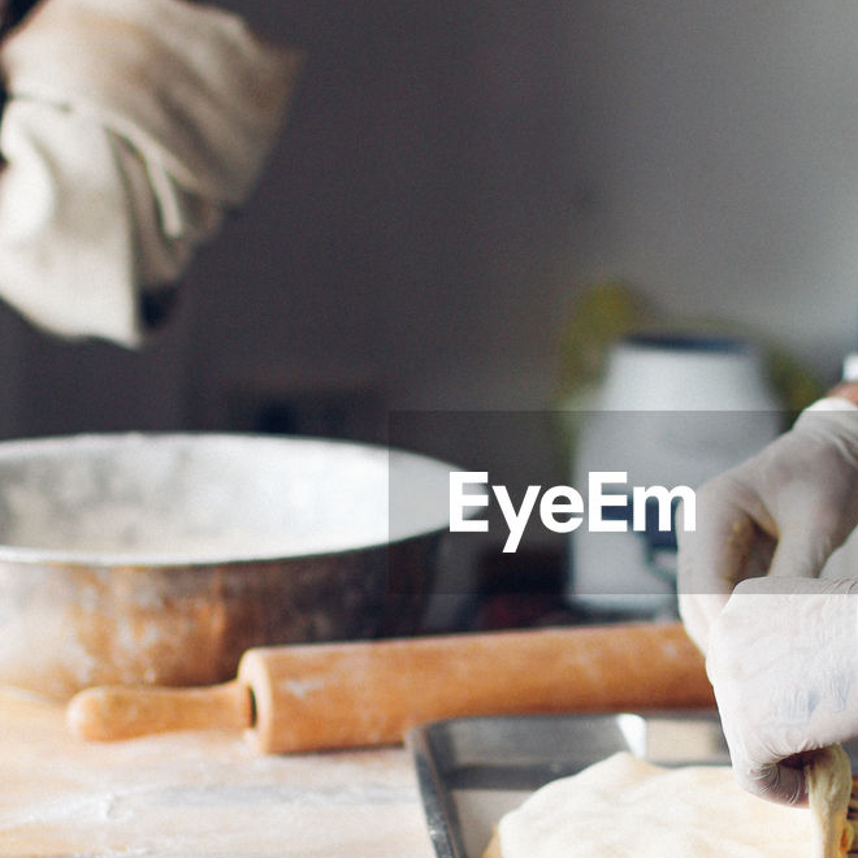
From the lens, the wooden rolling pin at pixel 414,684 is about 47 inches away.
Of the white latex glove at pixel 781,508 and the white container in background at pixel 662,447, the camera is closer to the white latex glove.
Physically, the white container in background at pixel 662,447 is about 8 inches in length.
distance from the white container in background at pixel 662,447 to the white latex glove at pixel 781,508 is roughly 19 inches
